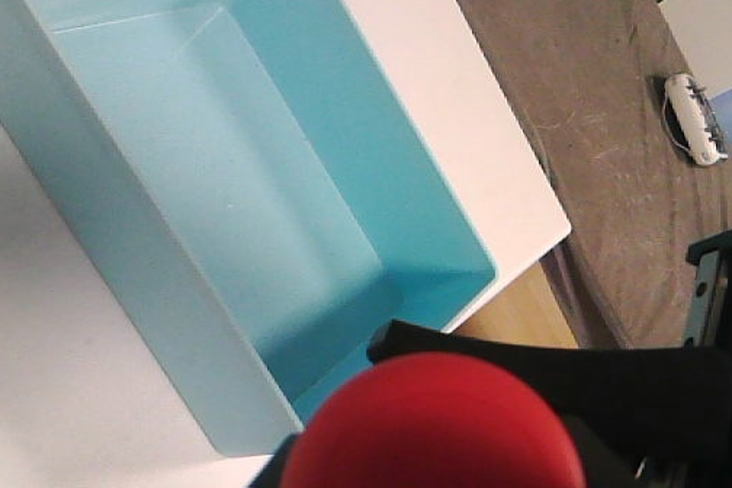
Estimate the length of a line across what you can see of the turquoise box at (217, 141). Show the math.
True size: about 25.1 cm
Edge pixels: (76, 234), (365, 45)
Size in the image = sqrt((365 - 76)^2 + (234 - 45)^2) = 345 px
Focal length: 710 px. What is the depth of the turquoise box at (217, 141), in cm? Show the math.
Depth = focal length * true size / size in the image = 710 * 25.1 / 345 = 51.7 cm
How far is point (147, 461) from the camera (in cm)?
43.3
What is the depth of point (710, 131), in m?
1.42
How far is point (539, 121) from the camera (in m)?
1.01
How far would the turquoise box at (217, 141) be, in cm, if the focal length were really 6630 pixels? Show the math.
Depth = focal length * true size / size in the image = 6630 * 25.1 / 345 = 482.4 cm
